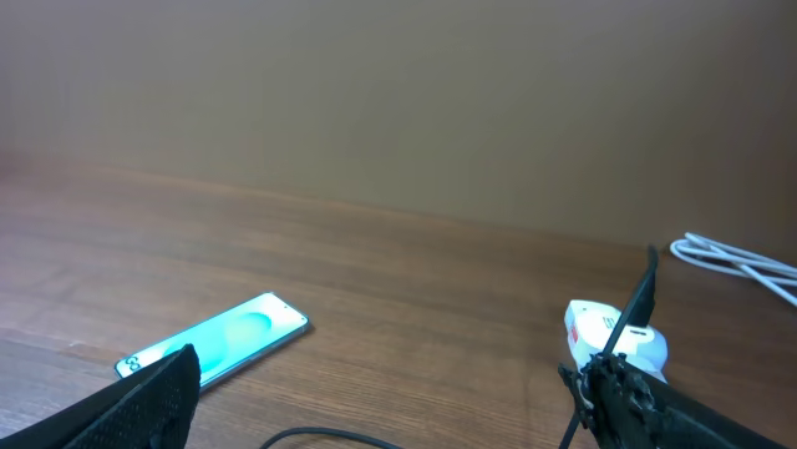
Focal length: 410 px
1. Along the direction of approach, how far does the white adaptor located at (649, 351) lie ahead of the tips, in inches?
6.7
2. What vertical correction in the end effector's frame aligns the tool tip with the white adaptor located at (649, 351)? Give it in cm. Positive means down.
14.7
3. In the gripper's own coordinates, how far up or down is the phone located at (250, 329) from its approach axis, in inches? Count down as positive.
6.5
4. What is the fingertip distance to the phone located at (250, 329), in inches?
11.8
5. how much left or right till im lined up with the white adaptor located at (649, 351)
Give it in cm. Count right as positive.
19.6
